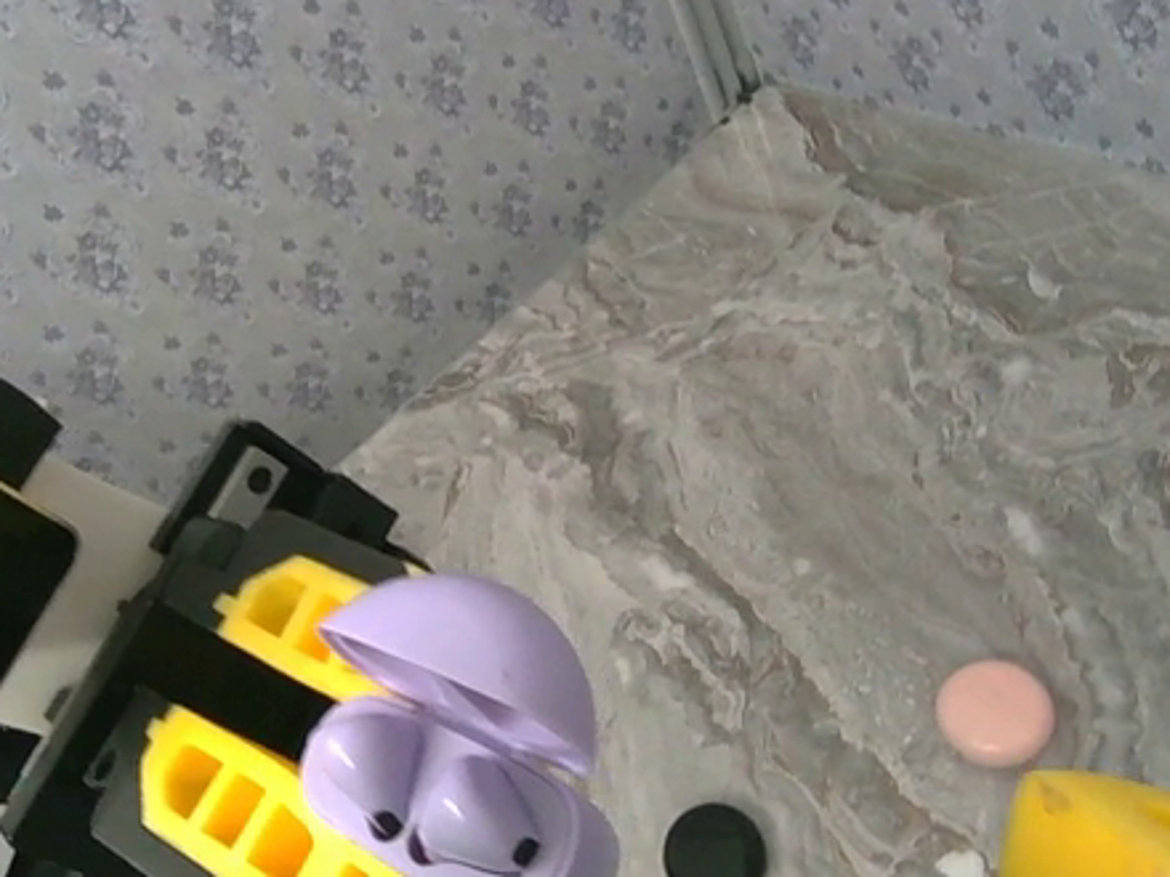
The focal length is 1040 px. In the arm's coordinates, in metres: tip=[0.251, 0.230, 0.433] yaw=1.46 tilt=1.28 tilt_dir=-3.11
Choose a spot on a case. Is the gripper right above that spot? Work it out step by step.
Case: at (509, 862)
Spot straight below the gripper: below the picture
Error right in the picture ≈ -0.016 m
Error up in the picture ≈ 0.016 m
Picture right, in the arm's axes = (cos(yaw), sin(yaw)) = (cos(1.46), sin(1.46)) = (0.111, 0.994)
Picture up, in the arm's axes = (-sin(yaw), cos(yaw)) = (-0.994, 0.111)
Move = error right × picture right + error up × picture up = -0.016 × (0.111, 0.994) + 0.016 × (-0.994, 0.111) = (-0.018, -0.014) m
Target = tip + move = (0.251, 0.230) + (-0.018, -0.014) = (0.233, 0.216) m
Length of the move = √((-0.018)² + (-0.014)²) = 0.023 m
Lined up (within 0.02 m)? 0.023 ≥ 0.02, so no
